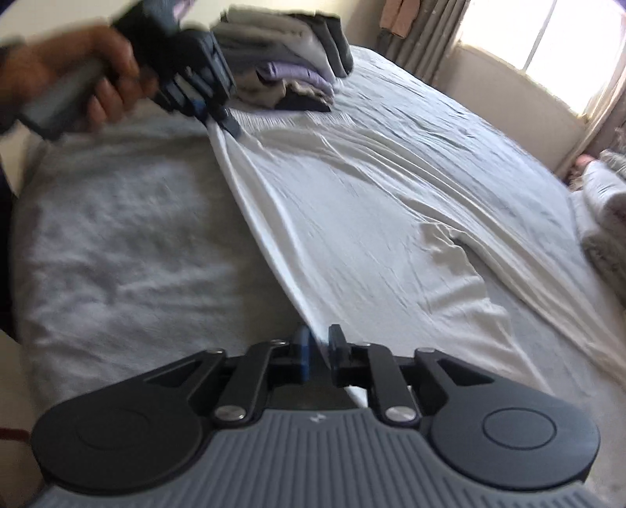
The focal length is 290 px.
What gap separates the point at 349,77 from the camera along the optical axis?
2.391ft

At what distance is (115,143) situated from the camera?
232mm

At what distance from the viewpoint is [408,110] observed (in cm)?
65.1

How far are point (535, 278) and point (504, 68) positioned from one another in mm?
2419

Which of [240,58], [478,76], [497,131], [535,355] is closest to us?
[535,355]

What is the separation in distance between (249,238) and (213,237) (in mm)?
25

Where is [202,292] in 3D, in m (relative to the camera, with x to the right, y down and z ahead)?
(-0.067, 0.019, 0.164)

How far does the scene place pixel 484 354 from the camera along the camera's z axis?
0.172m

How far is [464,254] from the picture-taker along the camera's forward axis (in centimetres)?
25.8

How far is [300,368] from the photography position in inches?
3.56

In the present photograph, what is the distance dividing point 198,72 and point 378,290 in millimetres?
232

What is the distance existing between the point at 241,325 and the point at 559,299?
405 millimetres

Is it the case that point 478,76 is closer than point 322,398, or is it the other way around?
point 322,398

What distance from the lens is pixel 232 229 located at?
203 mm

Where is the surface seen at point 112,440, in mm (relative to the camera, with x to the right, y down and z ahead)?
(-41, 37, 39)

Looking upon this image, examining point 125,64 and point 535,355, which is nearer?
point 125,64

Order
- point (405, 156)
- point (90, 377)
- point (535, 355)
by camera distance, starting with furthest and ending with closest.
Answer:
1. point (405, 156)
2. point (535, 355)
3. point (90, 377)

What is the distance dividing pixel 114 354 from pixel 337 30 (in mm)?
449

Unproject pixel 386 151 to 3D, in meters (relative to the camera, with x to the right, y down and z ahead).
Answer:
(0.098, -0.148, 0.372)

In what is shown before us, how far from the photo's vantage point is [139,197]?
7.71 inches

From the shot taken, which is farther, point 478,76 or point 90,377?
point 478,76

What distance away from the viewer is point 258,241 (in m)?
0.190

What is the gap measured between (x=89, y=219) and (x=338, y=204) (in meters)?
0.209
